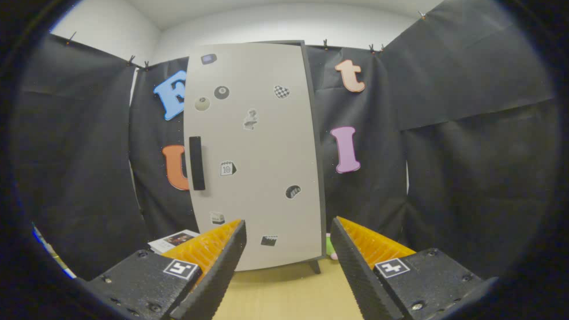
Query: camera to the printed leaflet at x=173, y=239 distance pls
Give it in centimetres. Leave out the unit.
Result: 69.9
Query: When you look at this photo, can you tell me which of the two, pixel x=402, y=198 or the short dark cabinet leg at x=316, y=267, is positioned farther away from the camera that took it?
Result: pixel x=402, y=198
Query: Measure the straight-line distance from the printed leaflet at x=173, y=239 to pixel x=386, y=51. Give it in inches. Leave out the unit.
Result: 71.2
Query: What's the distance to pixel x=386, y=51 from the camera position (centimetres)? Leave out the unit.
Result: 91.1
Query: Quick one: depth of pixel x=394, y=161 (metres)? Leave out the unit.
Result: 1.037
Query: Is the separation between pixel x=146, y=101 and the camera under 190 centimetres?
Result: yes
